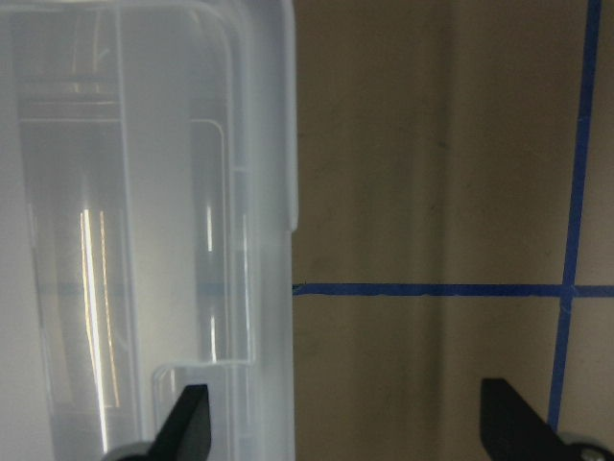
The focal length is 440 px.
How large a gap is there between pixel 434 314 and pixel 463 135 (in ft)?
0.469

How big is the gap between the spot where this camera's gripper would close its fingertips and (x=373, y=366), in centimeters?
21.6

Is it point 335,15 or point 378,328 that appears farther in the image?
point 378,328

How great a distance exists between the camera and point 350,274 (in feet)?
1.157

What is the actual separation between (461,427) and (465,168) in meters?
0.218

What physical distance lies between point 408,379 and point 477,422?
0.072 meters

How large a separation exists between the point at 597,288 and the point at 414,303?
14.9 cm

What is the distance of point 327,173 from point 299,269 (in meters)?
0.079

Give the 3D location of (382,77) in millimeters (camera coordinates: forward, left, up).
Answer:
(330, -52, 112)

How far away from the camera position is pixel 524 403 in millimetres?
127

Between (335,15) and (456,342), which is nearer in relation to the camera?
(335,15)

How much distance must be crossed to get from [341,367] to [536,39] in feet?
0.965

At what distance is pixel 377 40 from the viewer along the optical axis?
0.326 meters

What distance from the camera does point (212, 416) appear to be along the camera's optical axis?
35.4cm

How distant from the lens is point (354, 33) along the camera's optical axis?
1.067ft

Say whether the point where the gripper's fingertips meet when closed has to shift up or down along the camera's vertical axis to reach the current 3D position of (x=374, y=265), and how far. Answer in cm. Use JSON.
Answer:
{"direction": "up", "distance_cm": 3.0}

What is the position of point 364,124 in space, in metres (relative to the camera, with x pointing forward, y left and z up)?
(0.335, -0.039, 0.078)

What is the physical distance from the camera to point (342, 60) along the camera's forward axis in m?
0.328

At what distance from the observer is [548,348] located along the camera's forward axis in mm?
365

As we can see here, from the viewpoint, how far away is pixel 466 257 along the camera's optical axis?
353mm

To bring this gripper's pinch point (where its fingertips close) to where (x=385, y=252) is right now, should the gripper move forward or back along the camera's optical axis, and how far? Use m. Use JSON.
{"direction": "forward", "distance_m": 0.191}

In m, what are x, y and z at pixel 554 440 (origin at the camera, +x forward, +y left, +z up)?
(0.110, -0.061, -0.053)

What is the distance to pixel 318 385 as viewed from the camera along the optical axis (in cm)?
36.6

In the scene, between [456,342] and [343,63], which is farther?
[456,342]

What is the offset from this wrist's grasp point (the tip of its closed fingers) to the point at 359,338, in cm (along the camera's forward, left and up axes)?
(20.1, -2.7, -3.0)
